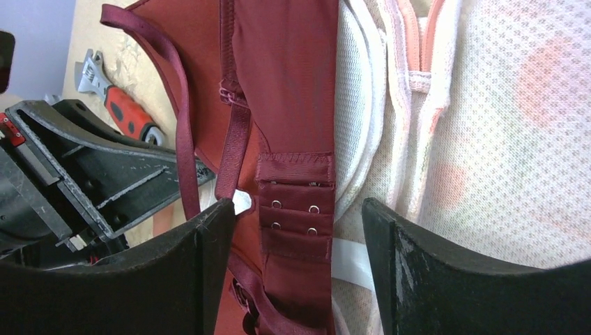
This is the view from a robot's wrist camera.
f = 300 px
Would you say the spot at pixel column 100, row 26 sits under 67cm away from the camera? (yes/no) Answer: yes
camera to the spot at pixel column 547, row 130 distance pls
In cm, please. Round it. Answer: 12
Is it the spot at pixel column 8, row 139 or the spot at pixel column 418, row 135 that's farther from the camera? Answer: spot at pixel column 8, row 139
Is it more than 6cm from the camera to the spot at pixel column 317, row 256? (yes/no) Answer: yes
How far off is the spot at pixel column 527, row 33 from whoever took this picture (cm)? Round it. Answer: 12
